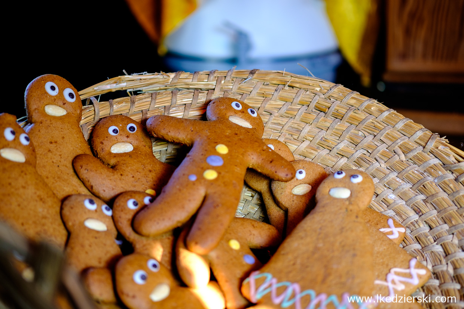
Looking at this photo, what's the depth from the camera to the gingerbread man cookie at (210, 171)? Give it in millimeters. 545 mm
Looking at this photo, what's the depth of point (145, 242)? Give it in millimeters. 538 mm
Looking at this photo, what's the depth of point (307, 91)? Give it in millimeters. 690 mm
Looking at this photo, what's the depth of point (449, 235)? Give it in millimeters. 578 mm
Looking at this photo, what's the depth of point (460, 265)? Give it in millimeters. 562 mm
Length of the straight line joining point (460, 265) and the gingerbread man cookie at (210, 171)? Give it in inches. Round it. 11 in
